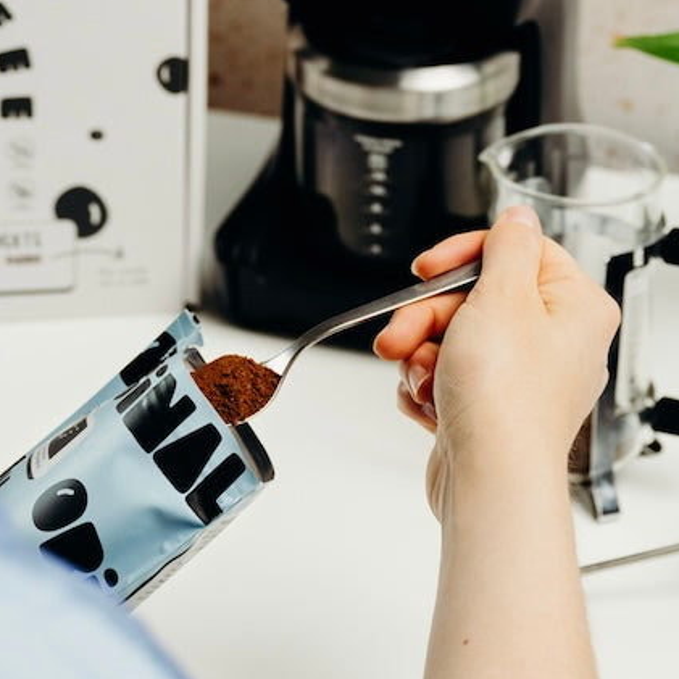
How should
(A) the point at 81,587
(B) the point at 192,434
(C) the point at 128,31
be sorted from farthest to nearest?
(C) the point at 128,31
(B) the point at 192,434
(A) the point at 81,587

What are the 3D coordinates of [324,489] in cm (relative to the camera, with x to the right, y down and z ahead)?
(-1, 9, 100)

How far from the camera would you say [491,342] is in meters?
0.78

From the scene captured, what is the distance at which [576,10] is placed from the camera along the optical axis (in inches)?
47.6

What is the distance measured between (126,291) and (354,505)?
0.25 m

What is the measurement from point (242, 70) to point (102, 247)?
37 cm

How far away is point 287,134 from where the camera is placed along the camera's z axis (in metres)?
1.15

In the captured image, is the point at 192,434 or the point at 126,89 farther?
the point at 126,89

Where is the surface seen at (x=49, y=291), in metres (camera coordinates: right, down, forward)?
(-0.19, -0.03, 1.14)

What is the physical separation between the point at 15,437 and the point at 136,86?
23cm

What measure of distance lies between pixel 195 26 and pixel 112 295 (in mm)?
197

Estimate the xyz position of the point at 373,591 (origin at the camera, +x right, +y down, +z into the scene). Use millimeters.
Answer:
(18, 133, 920)

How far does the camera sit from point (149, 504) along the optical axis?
0.74m

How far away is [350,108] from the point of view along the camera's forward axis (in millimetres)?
1078

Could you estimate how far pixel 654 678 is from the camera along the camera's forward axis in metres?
0.86

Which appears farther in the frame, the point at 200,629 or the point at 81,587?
the point at 200,629

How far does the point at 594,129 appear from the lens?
1058mm

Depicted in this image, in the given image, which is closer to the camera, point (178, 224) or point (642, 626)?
point (642, 626)

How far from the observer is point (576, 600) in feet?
2.23

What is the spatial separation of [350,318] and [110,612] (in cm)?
36

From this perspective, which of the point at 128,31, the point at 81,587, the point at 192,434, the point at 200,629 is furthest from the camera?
the point at 128,31

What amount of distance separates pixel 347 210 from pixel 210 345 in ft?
0.42

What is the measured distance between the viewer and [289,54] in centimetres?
112
